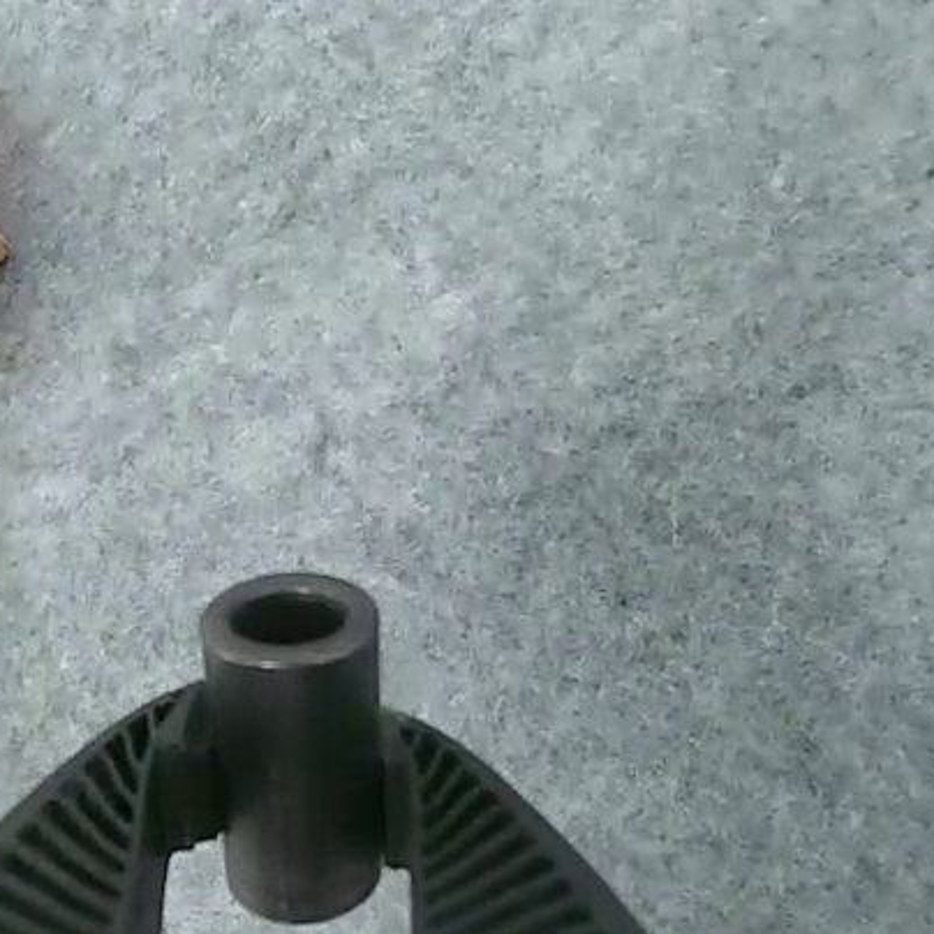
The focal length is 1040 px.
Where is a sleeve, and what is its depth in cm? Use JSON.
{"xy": [290, 720], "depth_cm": 11.1}
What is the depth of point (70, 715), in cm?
25.6
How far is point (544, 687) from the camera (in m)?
0.22
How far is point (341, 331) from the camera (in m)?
0.26
